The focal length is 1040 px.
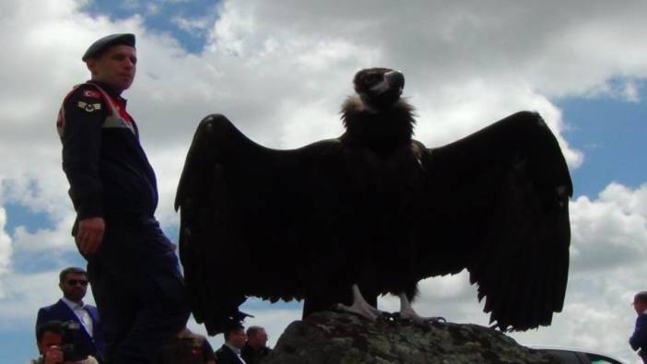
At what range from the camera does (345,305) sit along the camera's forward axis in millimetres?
6344

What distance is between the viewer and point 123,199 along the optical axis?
4.88m

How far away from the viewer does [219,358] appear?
879 cm

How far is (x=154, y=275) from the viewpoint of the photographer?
4.85 meters

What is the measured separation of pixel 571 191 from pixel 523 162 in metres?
0.36

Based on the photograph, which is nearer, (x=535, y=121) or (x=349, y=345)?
(x=349, y=345)

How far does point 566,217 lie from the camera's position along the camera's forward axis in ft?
22.4

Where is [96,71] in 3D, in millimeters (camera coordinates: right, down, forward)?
(-1125, -547, 5148)

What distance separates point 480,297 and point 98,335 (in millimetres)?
2724

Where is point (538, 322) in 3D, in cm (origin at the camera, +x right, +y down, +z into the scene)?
(142, 93, 689)

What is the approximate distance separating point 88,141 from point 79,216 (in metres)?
0.35

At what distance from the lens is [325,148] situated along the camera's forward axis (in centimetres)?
666

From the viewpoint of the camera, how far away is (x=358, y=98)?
6.95 meters

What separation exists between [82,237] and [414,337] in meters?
2.02

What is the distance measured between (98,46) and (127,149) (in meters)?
0.54

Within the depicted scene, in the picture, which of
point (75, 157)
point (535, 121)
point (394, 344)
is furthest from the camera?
point (535, 121)

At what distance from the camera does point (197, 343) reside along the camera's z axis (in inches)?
252

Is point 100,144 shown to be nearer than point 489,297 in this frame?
Yes

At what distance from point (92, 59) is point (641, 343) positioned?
7.89 metres

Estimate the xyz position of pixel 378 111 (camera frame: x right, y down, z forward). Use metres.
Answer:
(0.35, -0.45, 6.66)

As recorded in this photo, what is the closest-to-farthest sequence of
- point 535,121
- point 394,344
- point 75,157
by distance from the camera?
1. point 75,157
2. point 394,344
3. point 535,121

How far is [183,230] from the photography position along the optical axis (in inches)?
257

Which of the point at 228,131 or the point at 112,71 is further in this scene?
the point at 228,131
